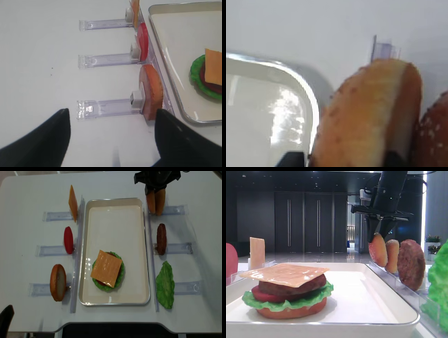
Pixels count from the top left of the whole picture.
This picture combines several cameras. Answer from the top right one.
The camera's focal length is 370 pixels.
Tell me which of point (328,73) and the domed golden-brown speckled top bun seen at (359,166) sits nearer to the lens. the domed golden-brown speckled top bun seen at (359,166)
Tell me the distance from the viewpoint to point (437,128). 0.139 m
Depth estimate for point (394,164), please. 0.106 m
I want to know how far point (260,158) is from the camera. 0.218 m
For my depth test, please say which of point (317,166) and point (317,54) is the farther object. point (317,54)
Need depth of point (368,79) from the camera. 0.115 m
